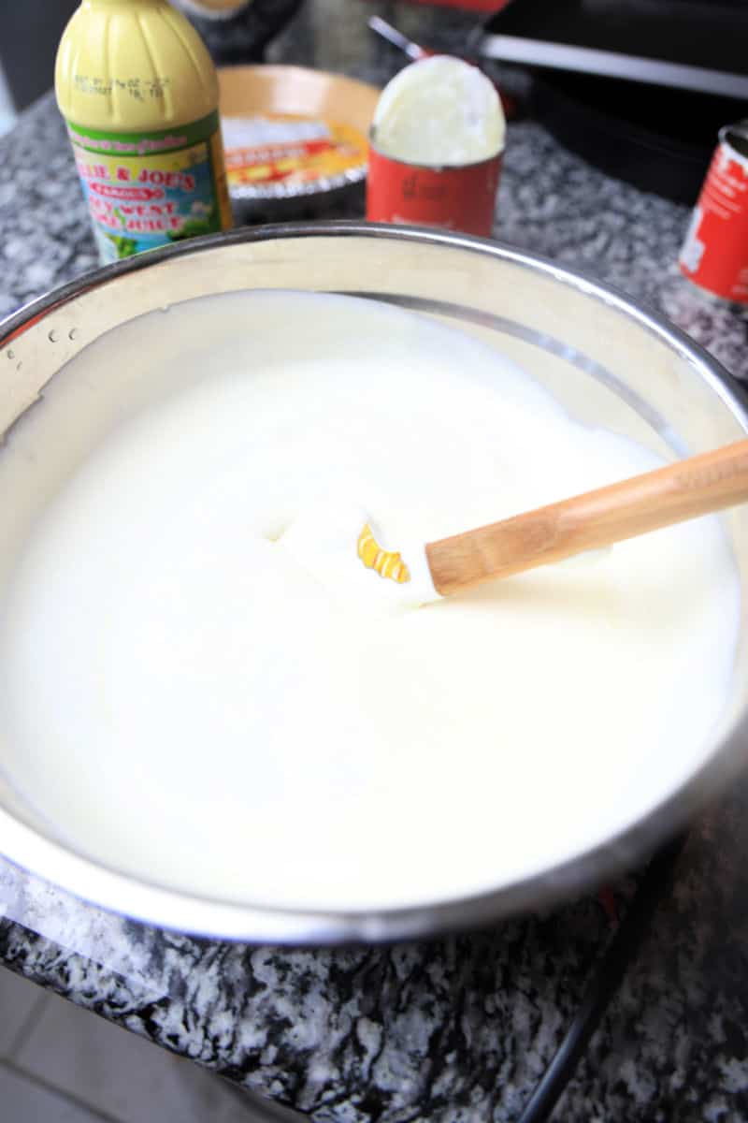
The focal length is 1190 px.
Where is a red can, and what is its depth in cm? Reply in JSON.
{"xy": [433, 193], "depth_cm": 66.8}
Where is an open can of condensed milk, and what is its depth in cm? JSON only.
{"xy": [437, 150], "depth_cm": 69.8}
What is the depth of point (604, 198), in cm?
81.7
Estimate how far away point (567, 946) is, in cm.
47.4
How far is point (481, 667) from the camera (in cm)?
53.4
